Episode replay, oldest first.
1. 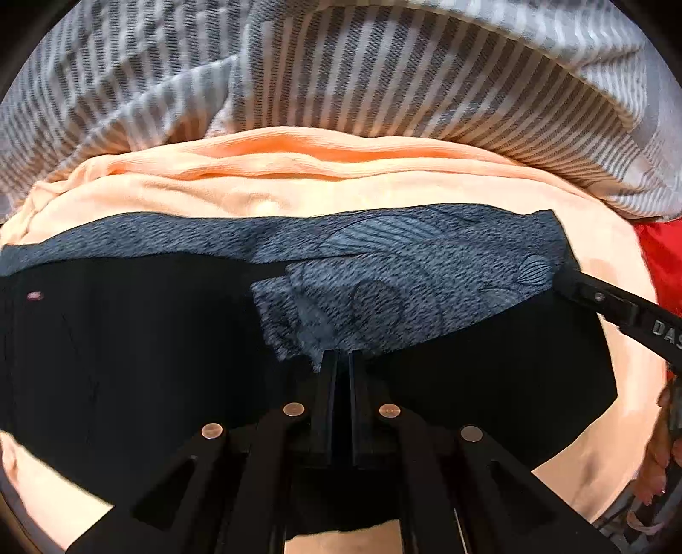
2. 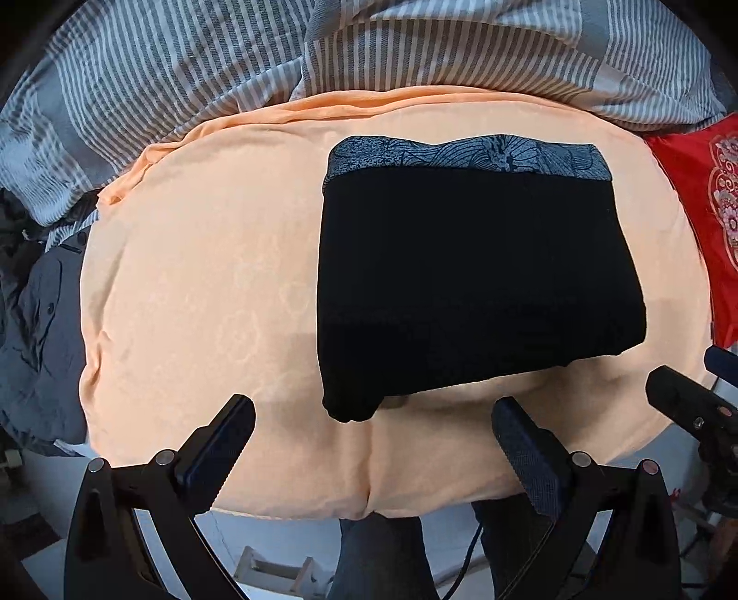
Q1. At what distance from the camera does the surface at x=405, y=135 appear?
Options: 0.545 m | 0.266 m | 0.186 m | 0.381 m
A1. 0.266 m

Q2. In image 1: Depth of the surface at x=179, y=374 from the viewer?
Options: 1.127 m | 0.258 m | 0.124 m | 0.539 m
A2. 0.124 m

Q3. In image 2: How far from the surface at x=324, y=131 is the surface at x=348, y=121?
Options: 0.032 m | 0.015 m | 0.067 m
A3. 0.032 m

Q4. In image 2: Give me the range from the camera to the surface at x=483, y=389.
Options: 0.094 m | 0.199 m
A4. 0.199 m

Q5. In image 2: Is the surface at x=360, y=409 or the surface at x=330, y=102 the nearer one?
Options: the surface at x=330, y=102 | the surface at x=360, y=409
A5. the surface at x=360, y=409

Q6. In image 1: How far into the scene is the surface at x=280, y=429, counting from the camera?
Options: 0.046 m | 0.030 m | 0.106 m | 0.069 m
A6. 0.069 m

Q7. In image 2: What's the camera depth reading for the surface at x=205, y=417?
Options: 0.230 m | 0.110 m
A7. 0.230 m

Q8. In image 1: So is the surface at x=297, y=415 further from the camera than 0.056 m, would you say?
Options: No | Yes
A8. Yes

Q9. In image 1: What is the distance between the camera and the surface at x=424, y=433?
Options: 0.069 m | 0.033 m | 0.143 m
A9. 0.069 m

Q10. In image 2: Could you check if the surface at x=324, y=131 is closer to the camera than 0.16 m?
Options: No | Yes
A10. No

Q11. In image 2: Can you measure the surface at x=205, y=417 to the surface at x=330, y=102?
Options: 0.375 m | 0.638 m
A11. 0.375 m

